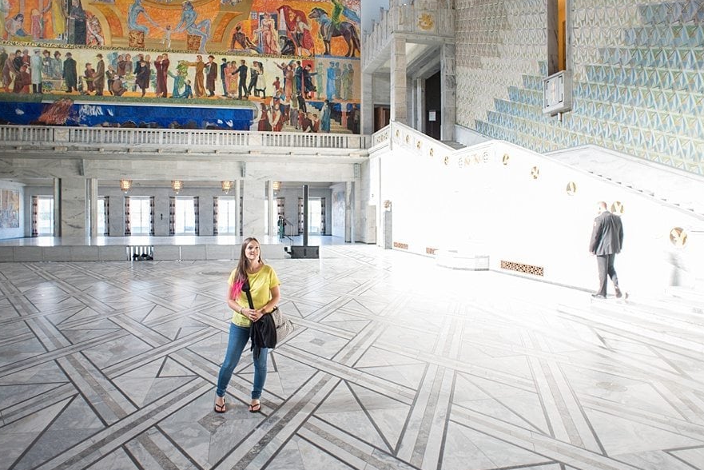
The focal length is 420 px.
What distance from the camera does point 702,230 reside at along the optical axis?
599 centimetres

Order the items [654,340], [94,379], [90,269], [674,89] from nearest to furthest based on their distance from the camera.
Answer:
[94,379] → [654,340] → [674,89] → [90,269]

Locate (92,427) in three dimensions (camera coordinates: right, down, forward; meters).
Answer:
(-1.79, 1.32, 2.84)

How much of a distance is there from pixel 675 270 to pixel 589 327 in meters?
2.08

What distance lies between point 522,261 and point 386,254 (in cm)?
598

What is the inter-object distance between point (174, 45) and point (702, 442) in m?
21.7

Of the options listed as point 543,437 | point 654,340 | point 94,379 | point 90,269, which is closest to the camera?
point 543,437

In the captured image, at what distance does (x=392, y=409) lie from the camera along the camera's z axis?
322 cm

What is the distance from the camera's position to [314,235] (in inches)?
1061

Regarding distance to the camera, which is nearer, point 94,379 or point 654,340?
point 94,379

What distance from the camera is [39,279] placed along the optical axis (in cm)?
909

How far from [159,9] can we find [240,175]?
28.1 ft

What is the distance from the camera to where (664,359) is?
436cm

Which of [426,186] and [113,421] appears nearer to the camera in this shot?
[113,421]

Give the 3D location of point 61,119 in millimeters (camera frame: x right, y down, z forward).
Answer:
(-12887, -5133, 17733)

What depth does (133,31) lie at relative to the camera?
18422mm

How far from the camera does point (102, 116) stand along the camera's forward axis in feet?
59.5

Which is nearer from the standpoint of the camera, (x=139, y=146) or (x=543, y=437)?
(x=543, y=437)

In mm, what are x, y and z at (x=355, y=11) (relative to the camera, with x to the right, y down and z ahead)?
(134, -11121, 20320)

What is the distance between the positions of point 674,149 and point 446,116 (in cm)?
954

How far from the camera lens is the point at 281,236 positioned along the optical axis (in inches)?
910

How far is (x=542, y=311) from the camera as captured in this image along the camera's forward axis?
6.46 m

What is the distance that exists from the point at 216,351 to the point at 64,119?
18566 millimetres
